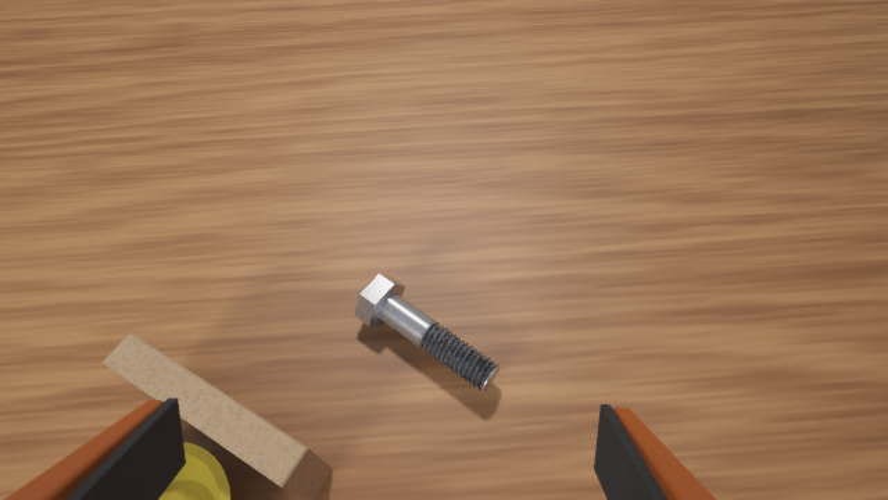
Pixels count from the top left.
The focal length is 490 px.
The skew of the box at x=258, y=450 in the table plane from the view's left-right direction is 30°.
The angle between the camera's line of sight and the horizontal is 57°.
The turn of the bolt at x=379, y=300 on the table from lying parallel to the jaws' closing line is 37°.
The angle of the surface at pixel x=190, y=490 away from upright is 90°.
